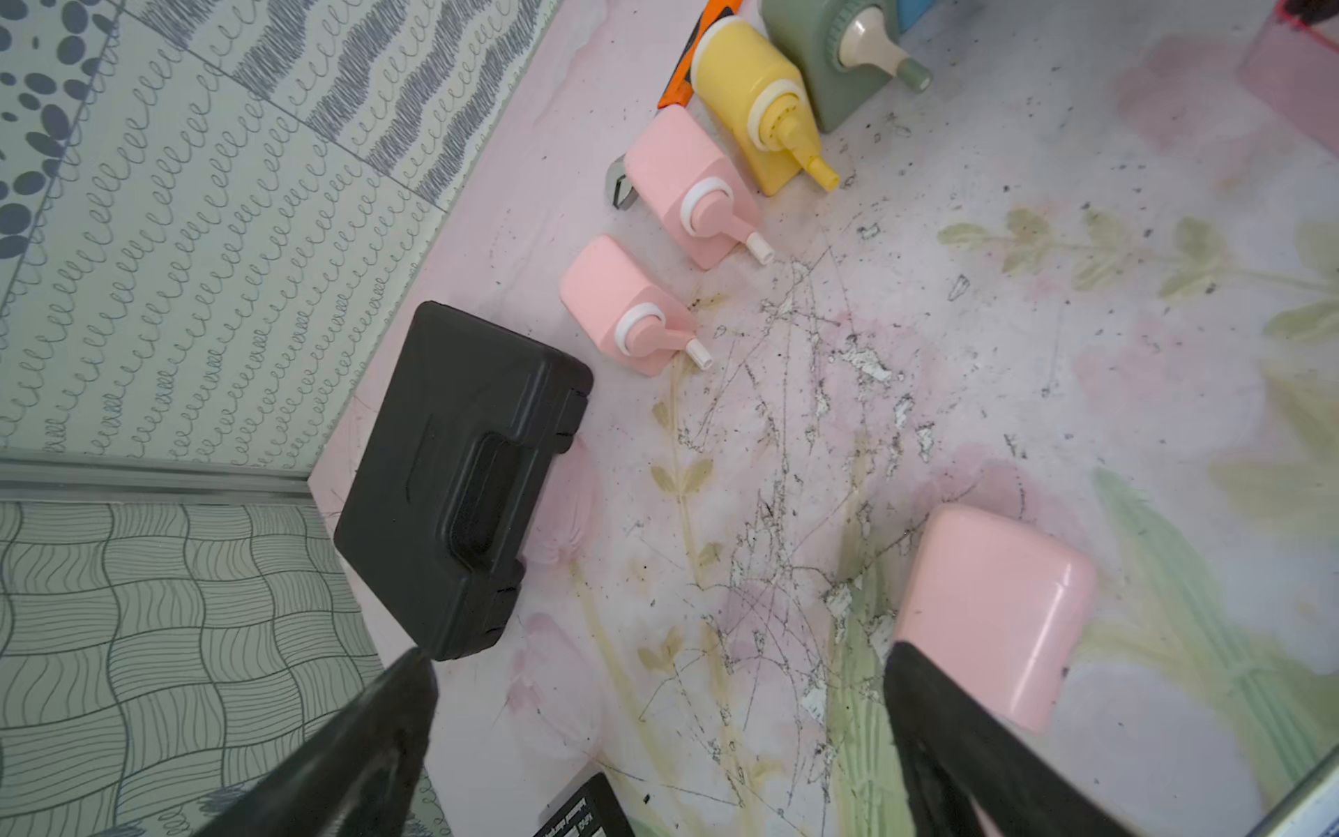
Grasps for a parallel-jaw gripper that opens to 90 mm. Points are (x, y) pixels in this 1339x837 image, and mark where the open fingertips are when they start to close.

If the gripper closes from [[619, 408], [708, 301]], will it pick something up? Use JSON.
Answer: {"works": false, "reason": "slips"}

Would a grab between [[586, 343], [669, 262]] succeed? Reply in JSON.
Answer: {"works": true}

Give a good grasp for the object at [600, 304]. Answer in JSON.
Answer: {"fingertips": [[601, 360], [675, 273]]}

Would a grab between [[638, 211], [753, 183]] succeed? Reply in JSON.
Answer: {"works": true}

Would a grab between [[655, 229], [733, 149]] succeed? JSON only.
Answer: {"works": true}

